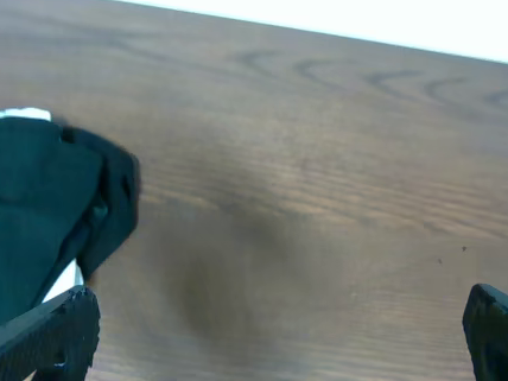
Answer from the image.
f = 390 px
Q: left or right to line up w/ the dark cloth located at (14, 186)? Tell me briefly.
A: Left for the dark cloth located at (14, 186).
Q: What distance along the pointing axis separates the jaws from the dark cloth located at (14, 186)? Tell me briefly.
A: 18.9 centimetres along the approach axis.
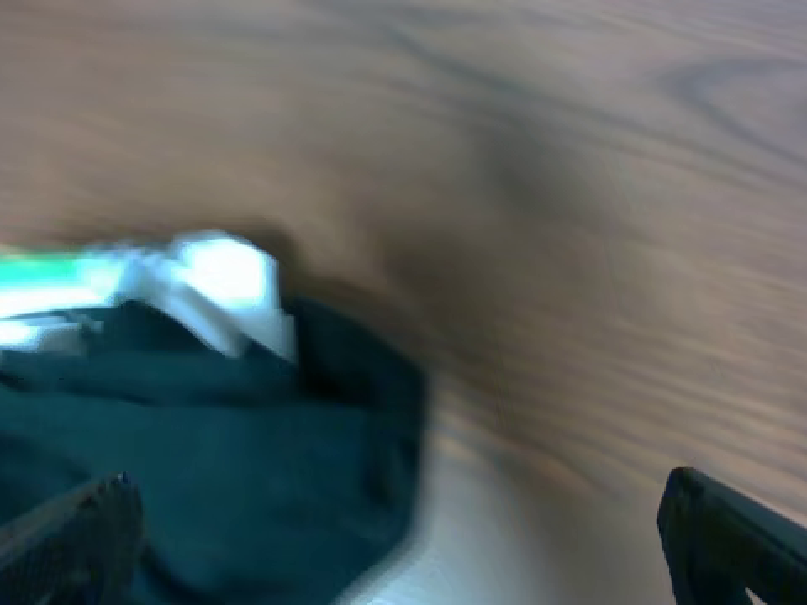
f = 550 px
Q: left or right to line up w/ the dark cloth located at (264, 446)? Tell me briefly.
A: Left for the dark cloth located at (264, 446).
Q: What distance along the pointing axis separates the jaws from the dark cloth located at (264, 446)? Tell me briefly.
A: 8.4 centimetres along the approach axis.
